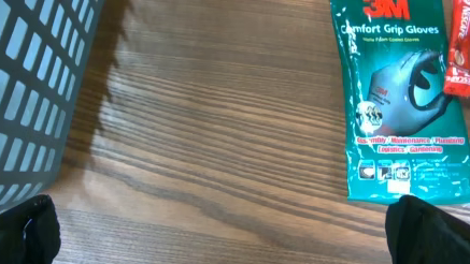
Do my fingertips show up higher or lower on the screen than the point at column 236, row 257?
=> higher
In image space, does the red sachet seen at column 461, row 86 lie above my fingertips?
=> yes
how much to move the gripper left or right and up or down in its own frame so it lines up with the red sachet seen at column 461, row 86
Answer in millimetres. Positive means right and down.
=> 245, 83
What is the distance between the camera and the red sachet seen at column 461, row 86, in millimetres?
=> 363
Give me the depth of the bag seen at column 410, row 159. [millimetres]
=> 348
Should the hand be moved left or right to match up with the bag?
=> right
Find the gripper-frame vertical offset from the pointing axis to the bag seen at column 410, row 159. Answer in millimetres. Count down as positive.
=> 143
